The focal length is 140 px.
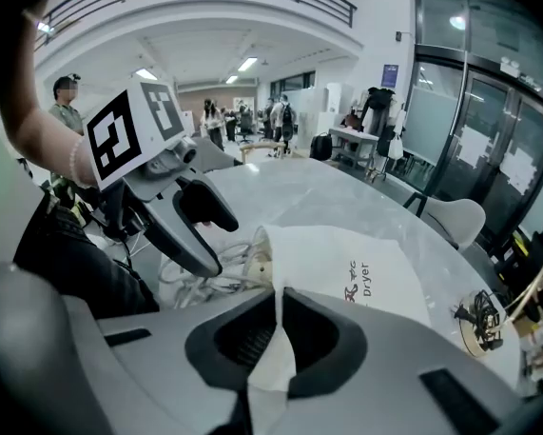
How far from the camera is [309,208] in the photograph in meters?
0.368

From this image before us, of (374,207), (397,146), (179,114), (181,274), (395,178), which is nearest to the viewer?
(179,114)

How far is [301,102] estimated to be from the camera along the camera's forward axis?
3.108 metres

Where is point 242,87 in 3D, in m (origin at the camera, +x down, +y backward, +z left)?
(-4.662, -4.114, 1.093)

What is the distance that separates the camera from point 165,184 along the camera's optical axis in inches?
4.74

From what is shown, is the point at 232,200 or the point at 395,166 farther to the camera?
the point at 395,166

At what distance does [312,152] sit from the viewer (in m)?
2.073

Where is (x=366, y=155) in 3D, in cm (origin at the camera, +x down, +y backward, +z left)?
(-98.2, -188.7, -147.6)

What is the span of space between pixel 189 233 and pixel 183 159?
0.079 metres

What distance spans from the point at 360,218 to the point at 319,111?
3429 millimetres

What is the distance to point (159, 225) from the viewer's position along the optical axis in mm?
103

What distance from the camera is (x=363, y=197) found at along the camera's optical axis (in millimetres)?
412

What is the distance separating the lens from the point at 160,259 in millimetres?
253

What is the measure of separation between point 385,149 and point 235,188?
8.580 ft

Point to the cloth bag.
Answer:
(358, 267)

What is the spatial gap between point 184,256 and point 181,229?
0.024 metres

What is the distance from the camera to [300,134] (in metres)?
3.563

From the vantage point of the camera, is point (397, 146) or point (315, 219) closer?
point (315, 219)
